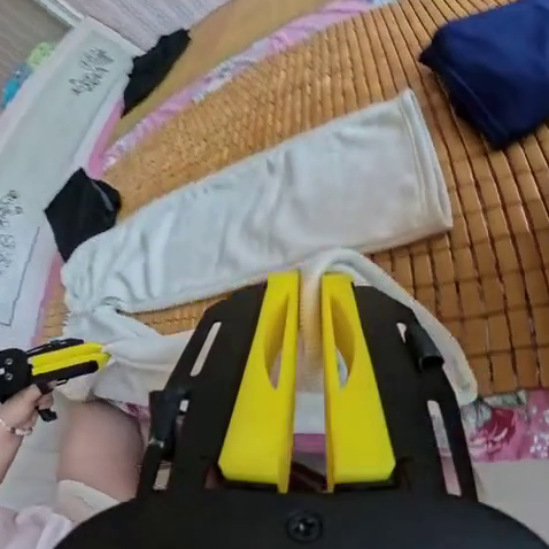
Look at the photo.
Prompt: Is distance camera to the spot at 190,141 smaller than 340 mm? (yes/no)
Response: no

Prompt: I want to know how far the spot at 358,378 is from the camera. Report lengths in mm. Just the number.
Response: 74

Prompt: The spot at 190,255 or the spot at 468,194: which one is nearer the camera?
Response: spot at 468,194

